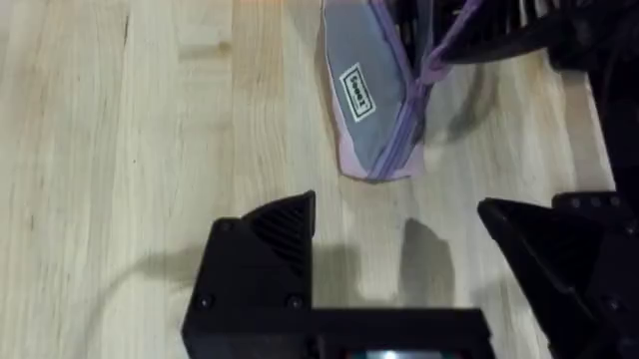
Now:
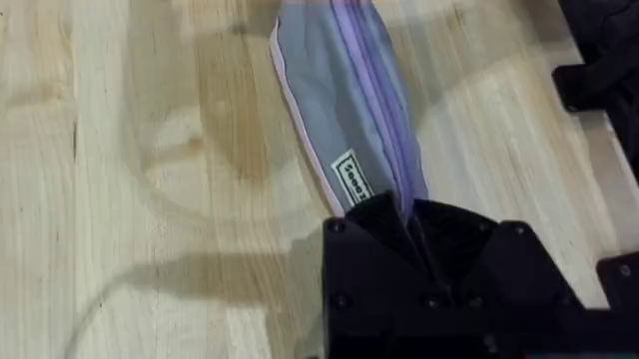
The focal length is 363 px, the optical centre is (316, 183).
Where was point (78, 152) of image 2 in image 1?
[128, 39]
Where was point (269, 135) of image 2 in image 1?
[287, 49]
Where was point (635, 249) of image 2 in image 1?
[589, 191]
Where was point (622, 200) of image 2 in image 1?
[586, 149]
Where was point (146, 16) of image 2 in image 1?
out of view
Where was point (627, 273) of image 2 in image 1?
[576, 206]
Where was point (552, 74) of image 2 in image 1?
hidden
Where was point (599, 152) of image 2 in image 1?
[574, 106]
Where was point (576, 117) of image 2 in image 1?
[559, 74]
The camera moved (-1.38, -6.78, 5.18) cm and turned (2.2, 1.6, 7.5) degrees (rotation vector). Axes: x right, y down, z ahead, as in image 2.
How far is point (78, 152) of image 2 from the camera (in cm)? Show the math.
Match in image 1: (128, 39)
Lens distortion: small
Corrected for the turn = (128, 39) rotated by (-2.2, -1.6, -7.5) degrees = (101, 79)
Disparity in y = 79 - 152 = -73 px
Pixels from centre = 79 - 183 = -104 px
Depth = (focal length · move down - pixels from centre · move ahead) / disparity = (363 · (-6.78) - (-104) · 5.18) / (-73) = (-2461.14 - (-538.72)) / (-73) = -1922.42 / (-73) = 26.3 cm
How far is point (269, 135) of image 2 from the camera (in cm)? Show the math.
Match in image 1: (287, 49)
Lens distortion: small
Corrected for the turn = (287, 49) rotated by (-2.2, -1.6, -7.5) degrees = (261, 70)
Disparity in y = 70 - 135 = -65 px
Pixels from centre = 70 - 183 = -113 px
Depth = (focal length · move down - pixels from centre · move ahead) / disparity = (363 · (-6.78) - (-113) · 5.18) / (-65) = (-2461.14 - (-585.34)) / (-65) = -1875.8 / (-65) = 28.9 cm
